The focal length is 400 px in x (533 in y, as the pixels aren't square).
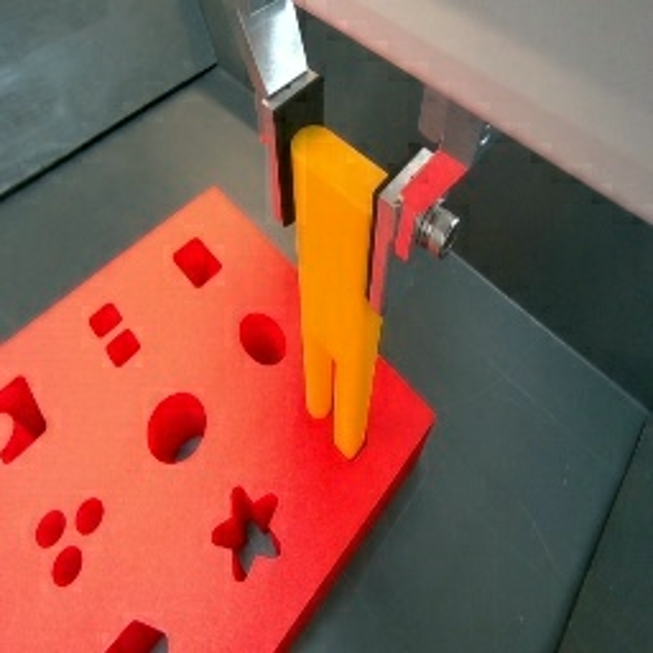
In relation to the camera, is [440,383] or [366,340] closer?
[366,340]

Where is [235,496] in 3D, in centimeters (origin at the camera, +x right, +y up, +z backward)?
(-4.8, -7.3, -22.8)

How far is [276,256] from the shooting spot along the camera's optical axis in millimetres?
302

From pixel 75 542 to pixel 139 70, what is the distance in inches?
16.10

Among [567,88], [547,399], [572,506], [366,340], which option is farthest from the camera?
[547,399]

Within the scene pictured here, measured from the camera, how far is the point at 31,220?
38.6 cm

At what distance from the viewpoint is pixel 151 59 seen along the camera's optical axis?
0.469 m

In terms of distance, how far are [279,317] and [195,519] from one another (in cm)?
11.1

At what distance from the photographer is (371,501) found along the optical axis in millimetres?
223

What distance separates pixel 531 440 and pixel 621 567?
76mm

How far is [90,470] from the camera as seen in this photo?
0.228 m

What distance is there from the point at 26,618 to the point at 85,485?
0.167 feet

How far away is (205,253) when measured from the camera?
12.31 inches

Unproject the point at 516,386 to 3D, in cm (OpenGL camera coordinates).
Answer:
(15.5, -3.5, -31.1)

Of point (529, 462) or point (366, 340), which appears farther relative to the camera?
point (529, 462)

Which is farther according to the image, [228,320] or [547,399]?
[547,399]

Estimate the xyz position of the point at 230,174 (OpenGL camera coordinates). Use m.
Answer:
(-0.093, 0.120, -0.419)

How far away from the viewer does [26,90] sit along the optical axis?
0.408 metres

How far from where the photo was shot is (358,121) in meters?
0.391

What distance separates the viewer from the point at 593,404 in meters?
0.304

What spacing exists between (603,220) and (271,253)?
23.5 cm

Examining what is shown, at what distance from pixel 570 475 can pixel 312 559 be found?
0.195 metres

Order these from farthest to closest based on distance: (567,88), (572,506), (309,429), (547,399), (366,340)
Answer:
(547,399), (572,506), (309,429), (366,340), (567,88)
